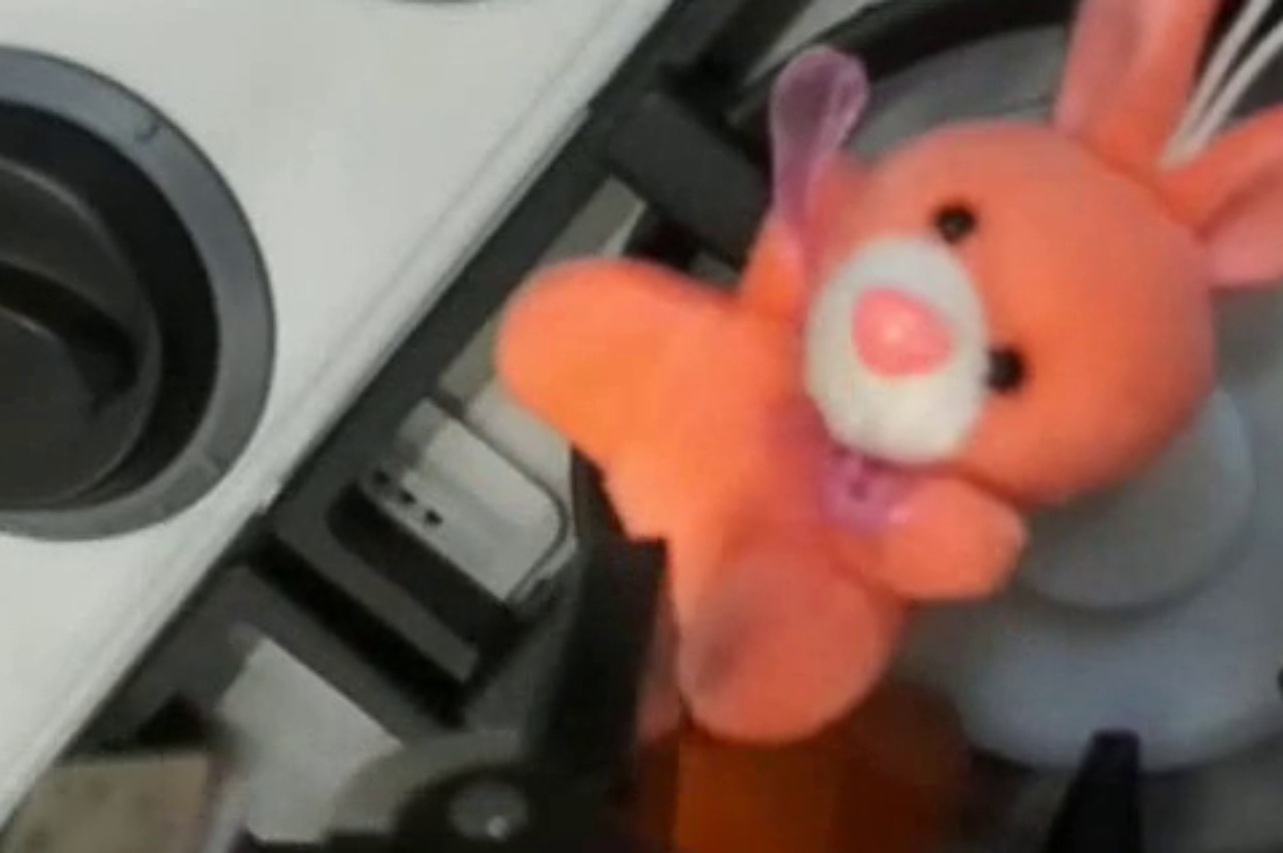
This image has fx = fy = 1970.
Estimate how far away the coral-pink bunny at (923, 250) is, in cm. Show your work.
Real span ≈ 4.6 cm
Opposite edges: (781, 80), (1118, 484)
Span in pixels = √((1118 − 781)² + (484 − 80)²) = 526 px
Distance from the camera = focal length × real span ÷ span in pixels = 1970 × 4.6 ÷ 526 = 17.2 cm
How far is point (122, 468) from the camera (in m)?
0.219
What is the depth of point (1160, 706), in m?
0.215
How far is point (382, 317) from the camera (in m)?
0.219
